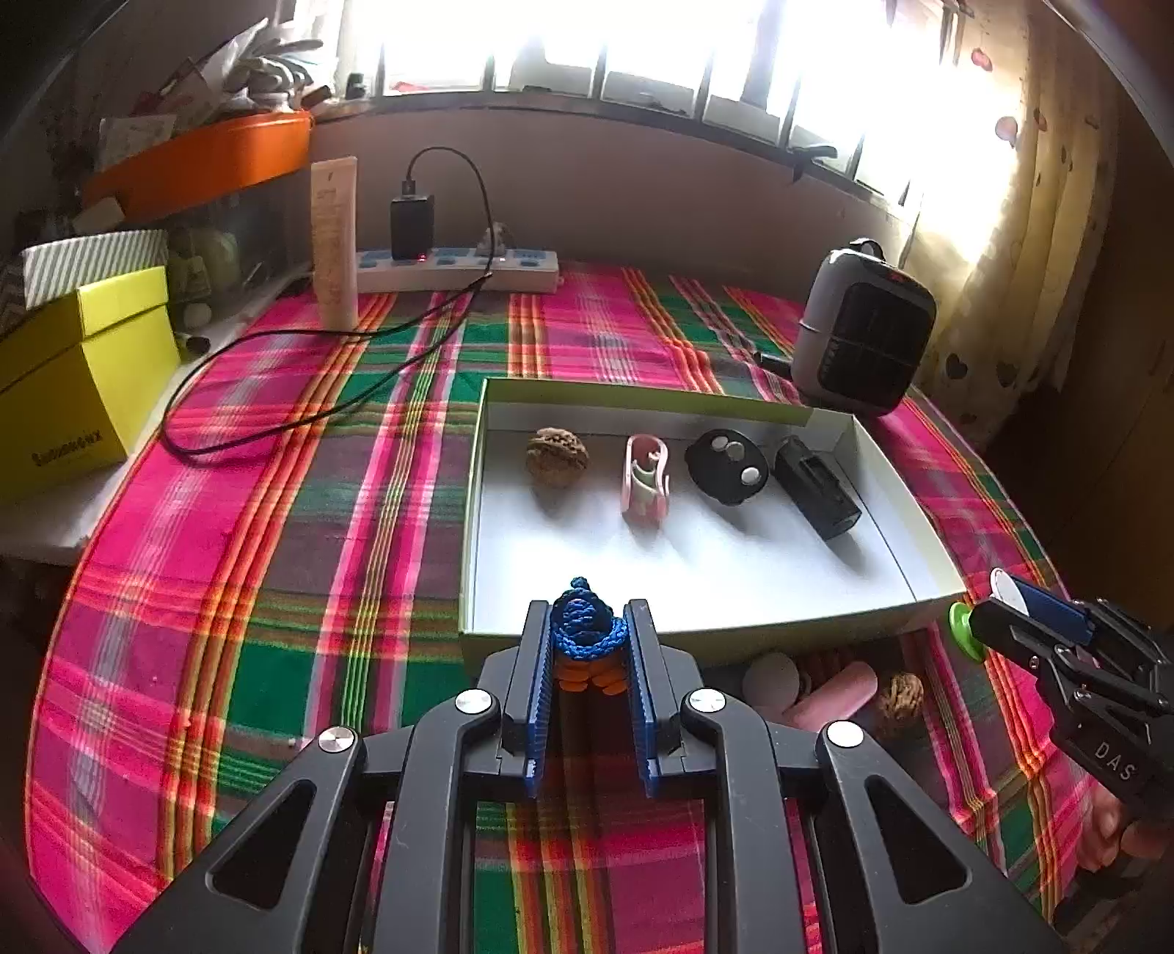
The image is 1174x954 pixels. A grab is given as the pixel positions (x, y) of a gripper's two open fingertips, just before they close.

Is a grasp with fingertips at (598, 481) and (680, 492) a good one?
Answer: Yes

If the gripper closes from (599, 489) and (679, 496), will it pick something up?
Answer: Yes

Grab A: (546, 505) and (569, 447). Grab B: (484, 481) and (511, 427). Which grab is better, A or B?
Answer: A

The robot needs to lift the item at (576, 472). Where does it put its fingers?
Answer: [[506, 465], [602, 489]]

